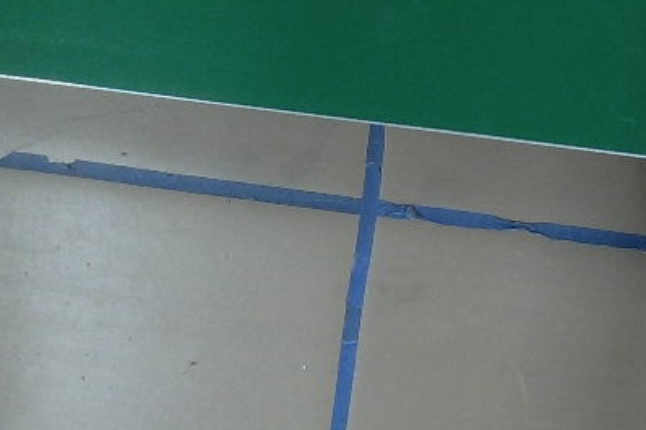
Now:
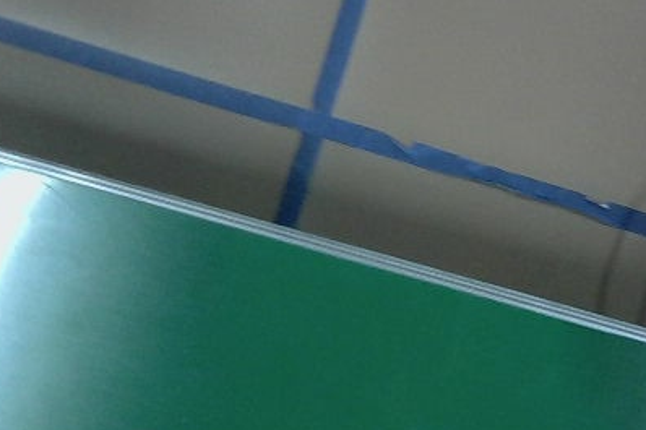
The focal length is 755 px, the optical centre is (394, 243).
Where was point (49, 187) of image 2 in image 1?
out of view
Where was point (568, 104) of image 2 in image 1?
out of view
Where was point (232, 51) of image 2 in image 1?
out of view
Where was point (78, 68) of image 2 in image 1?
out of view
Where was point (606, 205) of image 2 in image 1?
out of view
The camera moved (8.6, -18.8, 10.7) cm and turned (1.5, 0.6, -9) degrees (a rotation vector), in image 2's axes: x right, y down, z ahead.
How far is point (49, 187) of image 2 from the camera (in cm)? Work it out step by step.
Same point in image 1: out of view, so can't triangulate
Estimated depth ≈ 25.5 cm
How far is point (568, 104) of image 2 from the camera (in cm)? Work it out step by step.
Same point in image 1: out of view, so can't triangulate
Estimated depth ≈ 32.5 cm
